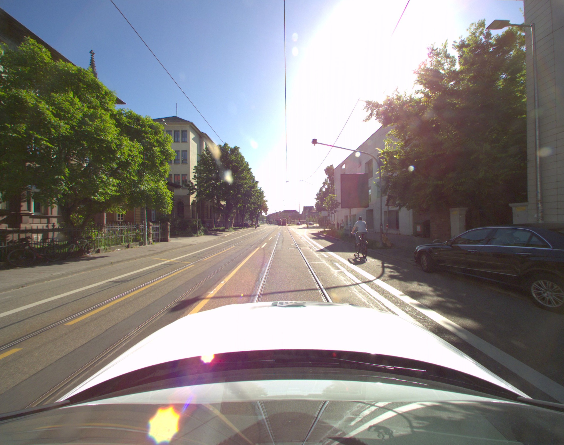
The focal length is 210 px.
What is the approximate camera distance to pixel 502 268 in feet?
14.2

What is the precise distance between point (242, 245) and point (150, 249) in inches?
227

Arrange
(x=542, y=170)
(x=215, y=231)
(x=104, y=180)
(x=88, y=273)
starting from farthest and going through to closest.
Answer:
(x=215, y=231), (x=104, y=180), (x=542, y=170), (x=88, y=273)

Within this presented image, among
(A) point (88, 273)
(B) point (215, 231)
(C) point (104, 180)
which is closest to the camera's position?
(A) point (88, 273)

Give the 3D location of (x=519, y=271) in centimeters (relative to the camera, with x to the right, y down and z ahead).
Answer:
(439, 93, 396)

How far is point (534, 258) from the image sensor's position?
378cm

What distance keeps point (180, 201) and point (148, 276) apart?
115ft

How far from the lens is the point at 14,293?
5.26m

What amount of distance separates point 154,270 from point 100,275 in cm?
160

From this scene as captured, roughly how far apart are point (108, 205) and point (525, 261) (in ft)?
56.7

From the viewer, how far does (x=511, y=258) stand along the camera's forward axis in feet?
13.5

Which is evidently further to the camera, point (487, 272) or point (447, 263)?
point (447, 263)

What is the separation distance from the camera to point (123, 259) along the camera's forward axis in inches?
390

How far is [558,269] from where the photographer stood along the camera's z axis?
3478 millimetres

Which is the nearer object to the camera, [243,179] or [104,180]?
[104,180]

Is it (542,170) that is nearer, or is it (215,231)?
(542,170)

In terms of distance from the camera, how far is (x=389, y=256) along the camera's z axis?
9.60 m

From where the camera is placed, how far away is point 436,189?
11851mm

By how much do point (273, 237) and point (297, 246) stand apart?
8.07m

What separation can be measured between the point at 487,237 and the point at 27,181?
1392 cm

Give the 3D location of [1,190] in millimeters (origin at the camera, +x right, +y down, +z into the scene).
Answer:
(-9877, -1073, 7331)

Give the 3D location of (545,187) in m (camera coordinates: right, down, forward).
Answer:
(9.76, -1.24, 7.93)

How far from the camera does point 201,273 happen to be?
6.43 m
